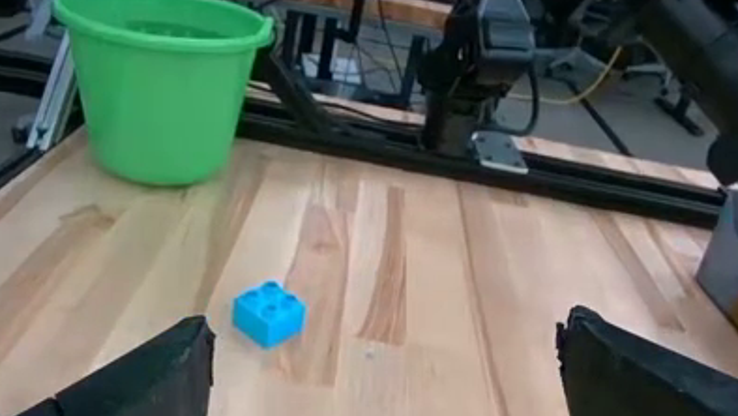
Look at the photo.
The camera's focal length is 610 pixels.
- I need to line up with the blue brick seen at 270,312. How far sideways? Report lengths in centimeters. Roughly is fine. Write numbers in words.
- five centimetres left
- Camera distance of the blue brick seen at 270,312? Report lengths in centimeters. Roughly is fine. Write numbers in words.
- thirty-six centimetres
